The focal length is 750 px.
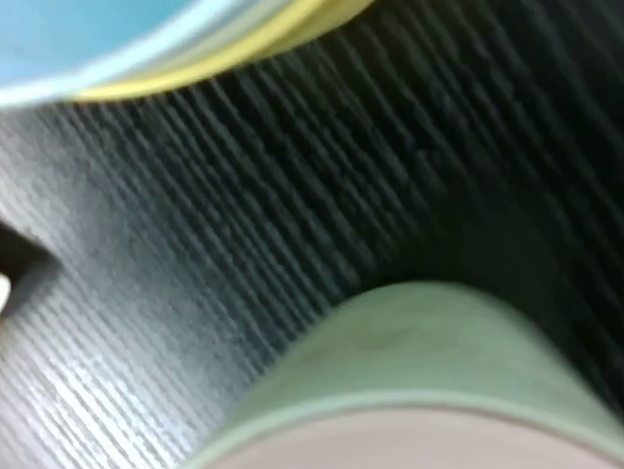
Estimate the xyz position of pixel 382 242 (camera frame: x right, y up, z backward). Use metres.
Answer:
(0.016, -0.002, -0.175)

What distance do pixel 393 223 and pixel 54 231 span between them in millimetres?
86

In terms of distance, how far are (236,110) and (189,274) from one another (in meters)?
0.043

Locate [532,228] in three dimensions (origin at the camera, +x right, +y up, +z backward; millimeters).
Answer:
(48, 1, -167)

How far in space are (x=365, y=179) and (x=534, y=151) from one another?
37mm

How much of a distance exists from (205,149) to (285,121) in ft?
0.068

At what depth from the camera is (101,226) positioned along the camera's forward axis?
190mm

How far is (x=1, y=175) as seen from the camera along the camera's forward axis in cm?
19.1

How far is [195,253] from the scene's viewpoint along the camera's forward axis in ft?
0.610

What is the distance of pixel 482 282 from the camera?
172 millimetres

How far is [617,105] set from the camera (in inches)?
6.24

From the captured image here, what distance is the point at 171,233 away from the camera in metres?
0.186

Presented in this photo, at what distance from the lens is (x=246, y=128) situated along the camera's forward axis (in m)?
0.177

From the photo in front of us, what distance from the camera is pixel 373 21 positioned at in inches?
6.48

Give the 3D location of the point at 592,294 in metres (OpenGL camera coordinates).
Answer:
(0.062, -0.013, -0.168)

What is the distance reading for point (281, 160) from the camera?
176 millimetres

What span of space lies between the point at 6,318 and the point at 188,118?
0.246 feet

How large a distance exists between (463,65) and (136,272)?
9.3 cm
